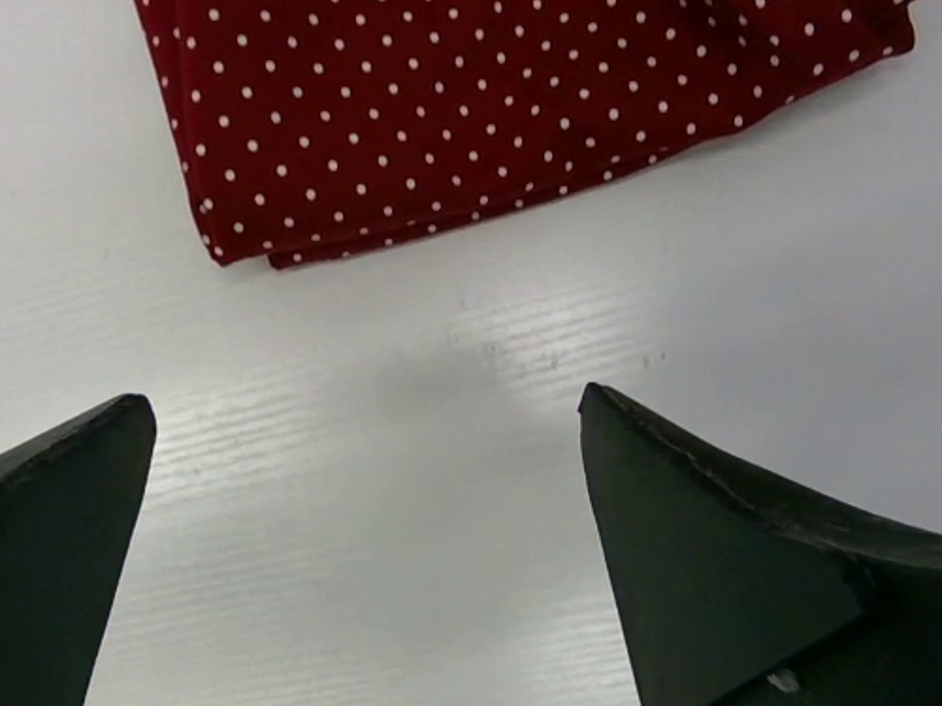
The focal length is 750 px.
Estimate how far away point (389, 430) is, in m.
0.283
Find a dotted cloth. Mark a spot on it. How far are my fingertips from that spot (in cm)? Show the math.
Where the fingertips would meet: pixel (363, 408), depth ≈ 14.9 cm
Dotted cloth: pixel (421, 44), depth ≈ 25.7 cm
Forward = object depth - fingertip depth = 25.7 - 14.9 = 10.8 cm
Right of the fingertips ≈ 1.6 cm
Down from the fingertips ≈ -11.2 cm
Straight-line distance = sqrt(forward^2 + right^2 + down^2) = sqrt(10.8^2 + 1.6^2 + (-11.2)^2) = 15.6 cm
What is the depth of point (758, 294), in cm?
27.4
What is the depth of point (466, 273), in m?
0.287
